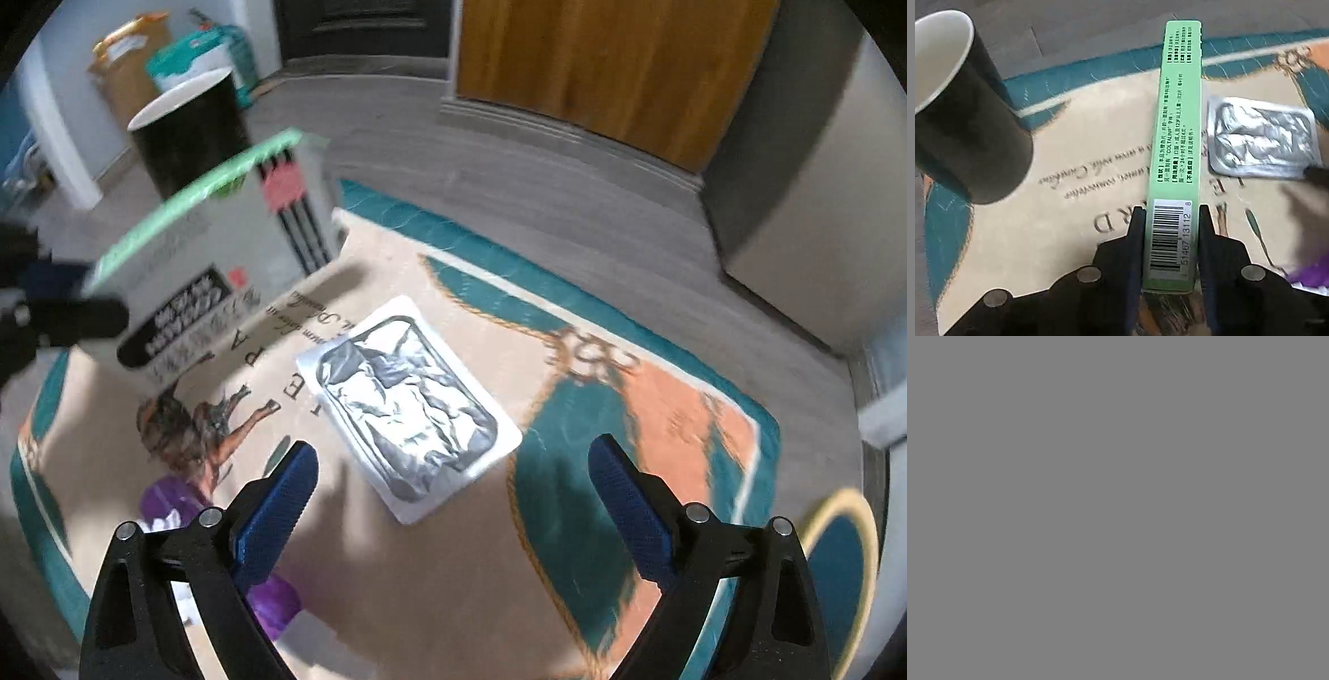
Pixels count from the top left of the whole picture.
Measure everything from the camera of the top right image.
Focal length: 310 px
farthest of pixel (1015, 203) and pixel (1076, 56) ... Pixel (1076, 56).
camera-to-pixel (965, 104) distance ... 0.139 m.
pixel (1008, 52) distance to camera ... 0.599 m.
depth at pixel (1158, 313) ... 0.181 m.
viewer distance to pixel (920, 110) ... 0.117 m.
depth reading for pixel (1210, 98) ... 0.239 m.
